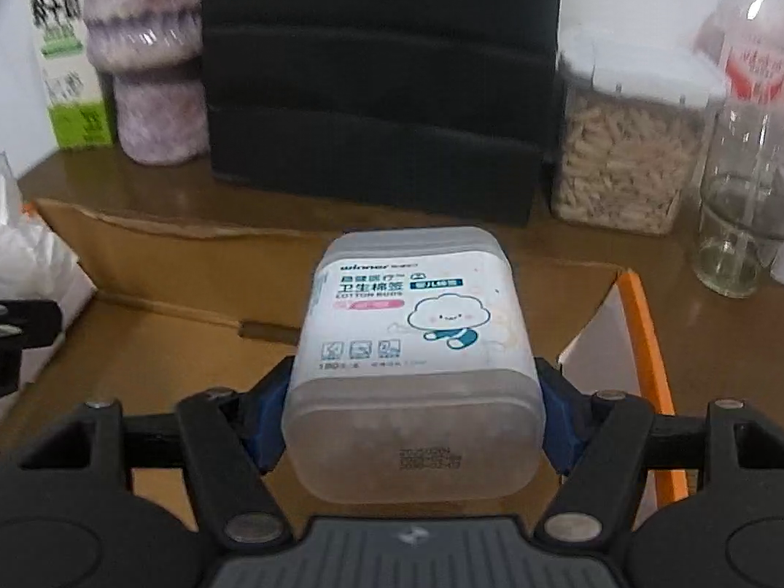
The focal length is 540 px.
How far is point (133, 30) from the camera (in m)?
0.357
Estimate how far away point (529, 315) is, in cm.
25.3
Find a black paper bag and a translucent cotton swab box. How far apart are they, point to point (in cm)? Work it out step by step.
Black paper bag: at (386, 6), depth ~ 32.2 cm
Translucent cotton swab box: at (416, 356), depth ~ 11.5 cm
Gap in the image plane ~ 17.5 cm
Depth gap = 32.2 - 11.5 = 20.7 cm
Straight-line distance = sqrt(gap in the image plane**2 + depth gap**2) = sqrt(17.5**2 + 20.7**2) = 27.1 cm
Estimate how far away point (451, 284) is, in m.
0.137
